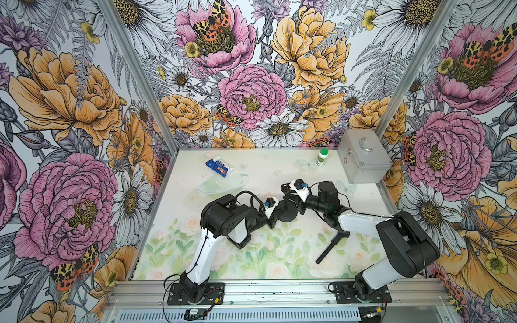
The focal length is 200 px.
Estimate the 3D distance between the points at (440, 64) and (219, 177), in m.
1.06
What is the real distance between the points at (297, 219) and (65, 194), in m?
0.82
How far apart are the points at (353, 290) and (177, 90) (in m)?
1.14
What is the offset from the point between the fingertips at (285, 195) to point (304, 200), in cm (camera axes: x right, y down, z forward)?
7.0, 1.0, -8.1
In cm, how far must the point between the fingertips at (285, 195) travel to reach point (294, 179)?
12.7
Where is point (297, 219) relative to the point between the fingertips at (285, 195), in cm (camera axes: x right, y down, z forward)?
6.3, 12.2, 7.2
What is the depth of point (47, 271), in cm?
53.7
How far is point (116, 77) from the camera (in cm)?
78.2
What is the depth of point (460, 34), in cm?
69.9
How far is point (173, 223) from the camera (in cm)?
93.7
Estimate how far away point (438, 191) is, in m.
0.79
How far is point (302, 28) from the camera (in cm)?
79.3
